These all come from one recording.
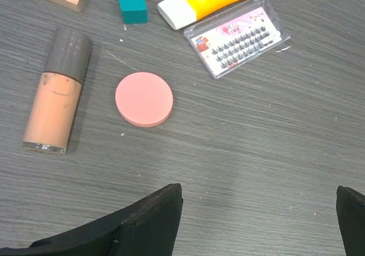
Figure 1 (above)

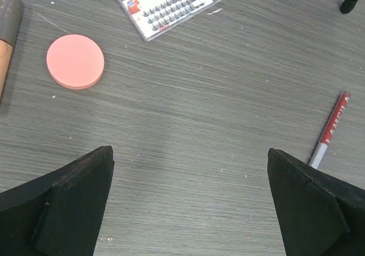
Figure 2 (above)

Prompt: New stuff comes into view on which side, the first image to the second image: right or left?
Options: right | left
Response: right

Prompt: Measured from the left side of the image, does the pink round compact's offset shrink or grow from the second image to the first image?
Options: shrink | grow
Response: grow

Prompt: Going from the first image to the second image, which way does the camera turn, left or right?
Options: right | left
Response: right

